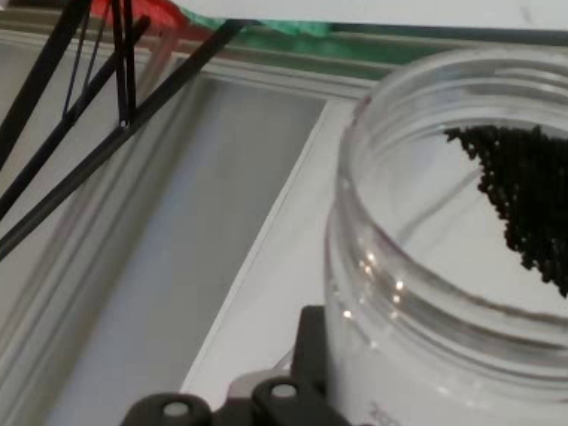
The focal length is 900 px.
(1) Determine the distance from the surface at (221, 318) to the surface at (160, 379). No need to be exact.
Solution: 4 inches.
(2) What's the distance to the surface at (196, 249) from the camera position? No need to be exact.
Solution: 42 inches.
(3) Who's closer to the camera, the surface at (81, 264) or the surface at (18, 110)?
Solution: The surface at (18, 110).
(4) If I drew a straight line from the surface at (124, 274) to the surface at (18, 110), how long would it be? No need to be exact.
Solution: 12 inches.
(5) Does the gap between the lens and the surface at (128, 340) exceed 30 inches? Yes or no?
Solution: Yes.
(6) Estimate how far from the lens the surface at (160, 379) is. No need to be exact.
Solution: 40 inches.
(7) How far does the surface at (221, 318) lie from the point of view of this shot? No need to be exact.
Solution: 39 inches.
